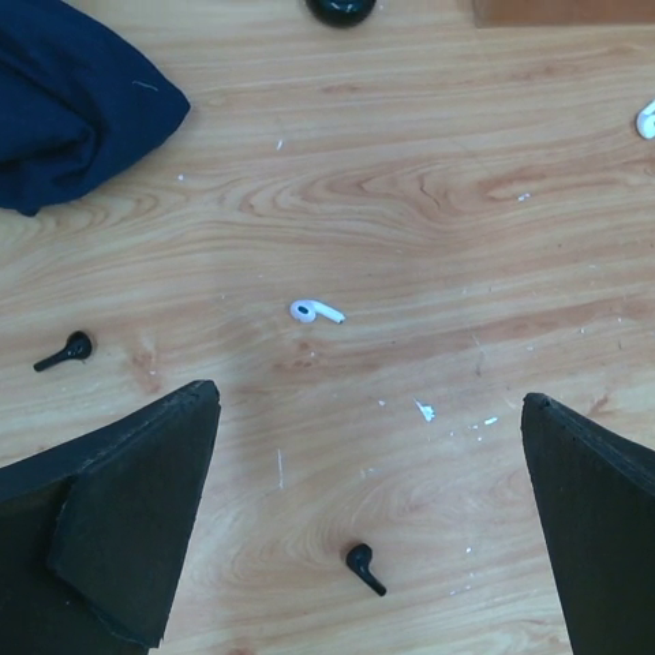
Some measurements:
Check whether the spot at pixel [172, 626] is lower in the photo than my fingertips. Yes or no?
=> yes
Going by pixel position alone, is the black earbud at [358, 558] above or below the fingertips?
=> below
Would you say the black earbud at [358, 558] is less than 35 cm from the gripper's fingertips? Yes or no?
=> yes
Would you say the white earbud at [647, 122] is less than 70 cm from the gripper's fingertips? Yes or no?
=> yes
